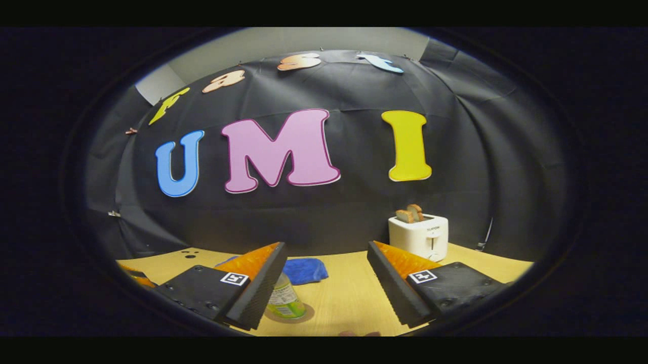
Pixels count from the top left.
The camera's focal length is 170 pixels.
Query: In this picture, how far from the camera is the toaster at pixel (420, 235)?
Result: about 32.0 centimetres
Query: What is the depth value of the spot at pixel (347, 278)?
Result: about 37.6 centimetres
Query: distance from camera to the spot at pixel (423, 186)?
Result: about 50.7 centimetres
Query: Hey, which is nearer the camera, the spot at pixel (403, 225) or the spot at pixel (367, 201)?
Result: the spot at pixel (403, 225)
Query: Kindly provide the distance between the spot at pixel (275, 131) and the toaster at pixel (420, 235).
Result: about 53.4 centimetres
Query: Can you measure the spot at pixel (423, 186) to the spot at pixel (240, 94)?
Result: about 80.0 centimetres
